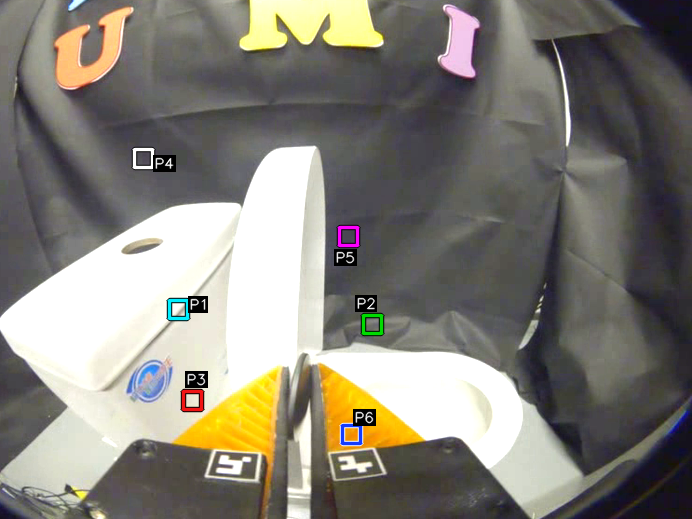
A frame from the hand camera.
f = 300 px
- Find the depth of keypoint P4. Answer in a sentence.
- The estimated depth of keypoint P4 from the camera is 69.5 centimetres.
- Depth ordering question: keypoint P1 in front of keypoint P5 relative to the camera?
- yes
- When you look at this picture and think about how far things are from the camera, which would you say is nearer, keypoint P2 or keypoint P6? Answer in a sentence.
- When keypoint P2 and keypoint P6 are compared by distance to the camera, the closer is keypoint P6.
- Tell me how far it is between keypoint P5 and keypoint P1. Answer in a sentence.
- In the real scene, keypoint P5 and keypoint P1 are separated by 80.4 centimetres, point to point.
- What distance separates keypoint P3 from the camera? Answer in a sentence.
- From the viewpoint of this photo, keypoint P3 is 23.5 centimetres away.
